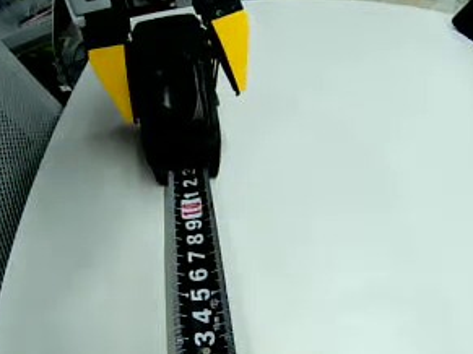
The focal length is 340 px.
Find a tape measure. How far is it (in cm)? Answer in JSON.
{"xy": [202, 332], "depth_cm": 13.3}
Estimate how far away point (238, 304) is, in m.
0.15
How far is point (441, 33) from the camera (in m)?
0.35
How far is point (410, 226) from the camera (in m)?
0.17
